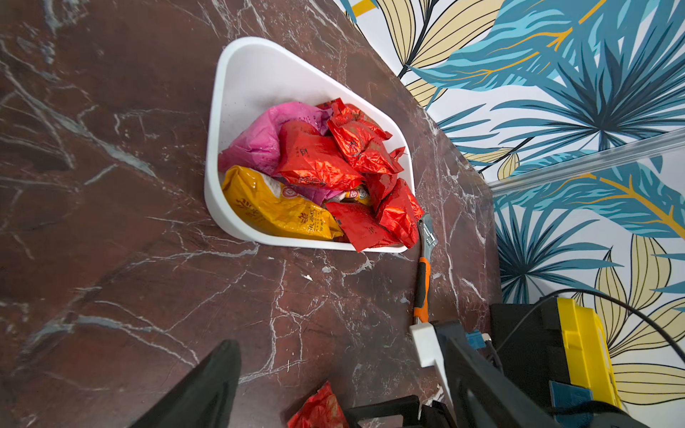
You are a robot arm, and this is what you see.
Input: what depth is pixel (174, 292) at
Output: The camera is 18.2 centimeters from pixel (174, 292).
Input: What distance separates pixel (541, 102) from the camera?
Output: Somewhere near 54.4 centimeters.
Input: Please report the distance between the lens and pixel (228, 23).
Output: Roughly 25.4 centimeters from the viewpoint.
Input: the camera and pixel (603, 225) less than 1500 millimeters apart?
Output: yep
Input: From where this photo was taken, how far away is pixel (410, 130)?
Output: Maybe 48.4 centimeters.
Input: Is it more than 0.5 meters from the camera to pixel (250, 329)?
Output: nope
